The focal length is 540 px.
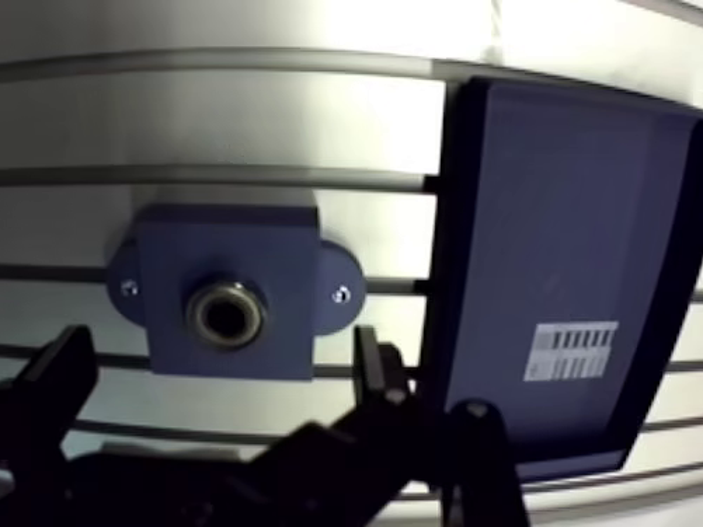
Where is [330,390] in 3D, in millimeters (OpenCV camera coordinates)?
(-11, 66, 273)

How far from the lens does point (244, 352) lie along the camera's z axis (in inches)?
9.04

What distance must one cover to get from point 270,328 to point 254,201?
55 mm

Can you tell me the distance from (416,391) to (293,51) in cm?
17.8

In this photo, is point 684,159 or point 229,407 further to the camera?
point 229,407

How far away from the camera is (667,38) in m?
0.205

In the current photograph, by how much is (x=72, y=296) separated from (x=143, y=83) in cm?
11.2

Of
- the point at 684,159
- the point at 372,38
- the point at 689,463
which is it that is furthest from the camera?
the point at 689,463

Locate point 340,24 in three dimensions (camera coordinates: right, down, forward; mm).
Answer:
(-3, -94, 198)

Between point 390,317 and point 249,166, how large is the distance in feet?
0.319

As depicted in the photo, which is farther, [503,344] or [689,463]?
[689,463]

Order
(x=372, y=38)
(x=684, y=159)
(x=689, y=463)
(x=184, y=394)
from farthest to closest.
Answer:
1. (x=689, y=463)
2. (x=184, y=394)
3. (x=684, y=159)
4. (x=372, y=38)

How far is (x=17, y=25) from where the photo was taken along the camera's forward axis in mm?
182

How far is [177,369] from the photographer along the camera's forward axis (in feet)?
0.758

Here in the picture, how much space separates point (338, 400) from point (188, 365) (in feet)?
0.278

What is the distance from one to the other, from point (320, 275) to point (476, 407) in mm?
126

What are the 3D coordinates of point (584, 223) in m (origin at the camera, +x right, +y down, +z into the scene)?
(0.110, -0.019, 0.236)

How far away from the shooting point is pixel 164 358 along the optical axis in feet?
0.748

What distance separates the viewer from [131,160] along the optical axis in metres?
0.214

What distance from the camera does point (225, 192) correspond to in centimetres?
22.5

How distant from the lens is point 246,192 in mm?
226

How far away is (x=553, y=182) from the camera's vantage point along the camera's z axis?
22.6 centimetres
